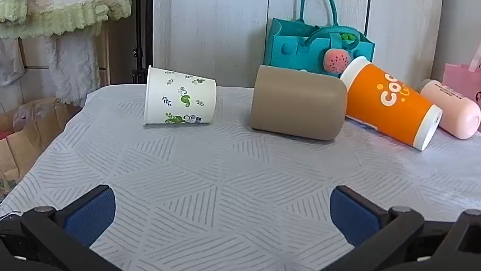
Q1. Scanning the photo from the right edge inward, does the white paper cup at 179,100 show up earlier than the plain tan cup at 298,109?
A1. No

Q2. Imagine a barrier running down the right edge of the frame. Which would be nearer to it sideways, the white paper cup at 179,100 or the plain tan cup at 298,109?
A2. The plain tan cup

